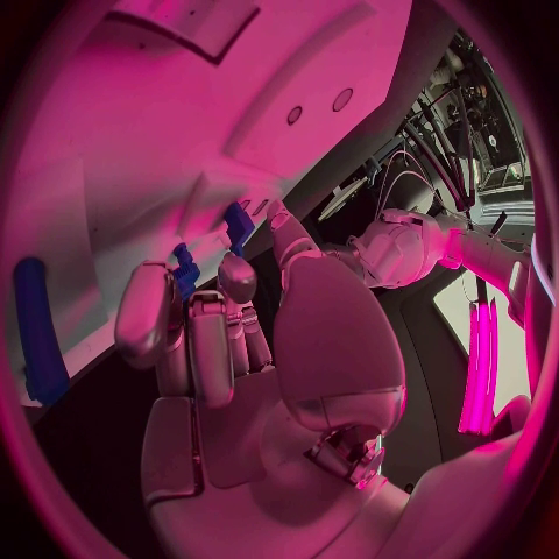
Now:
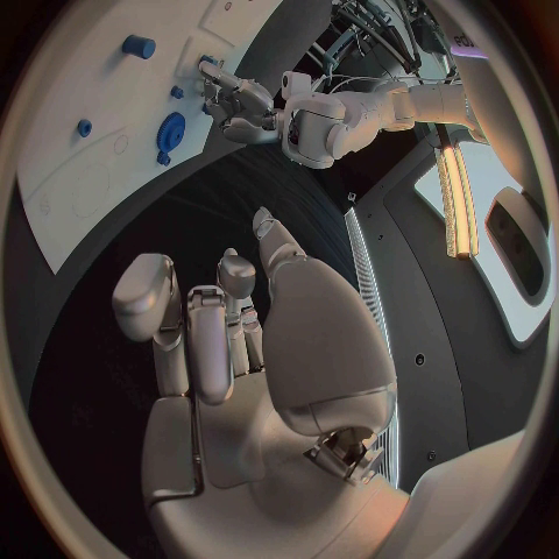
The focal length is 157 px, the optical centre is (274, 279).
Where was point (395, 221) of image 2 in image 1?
[409, 333]
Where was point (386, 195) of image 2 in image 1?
[403, 301]
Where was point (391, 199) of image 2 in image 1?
[408, 307]
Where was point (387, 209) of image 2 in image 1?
[402, 317]
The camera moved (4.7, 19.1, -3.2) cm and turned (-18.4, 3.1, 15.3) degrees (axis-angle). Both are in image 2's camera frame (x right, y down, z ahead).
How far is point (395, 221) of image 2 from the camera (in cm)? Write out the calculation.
Match in image 1: (409, 333)
Lens distortion: too large to triangulate
Depth ≈ 167.6 cm
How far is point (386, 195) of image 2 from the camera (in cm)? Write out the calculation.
Match in image 1: (403, 301)
Lens distortion: too large to triangulate
Depth ≈ 197.9 cm
